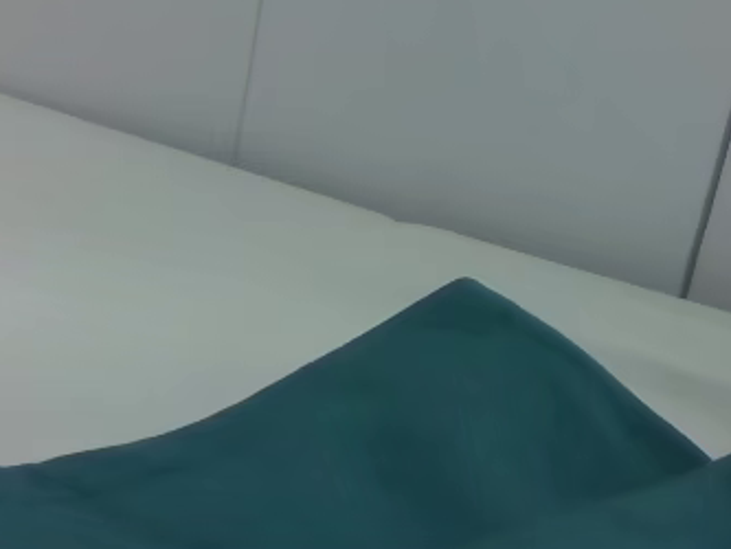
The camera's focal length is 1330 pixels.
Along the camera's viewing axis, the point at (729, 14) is 879 millimetres out.
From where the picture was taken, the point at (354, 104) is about 1027 millimetres away.
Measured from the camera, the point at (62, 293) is 600 millimetres away.
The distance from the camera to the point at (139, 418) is 458 millimetres.
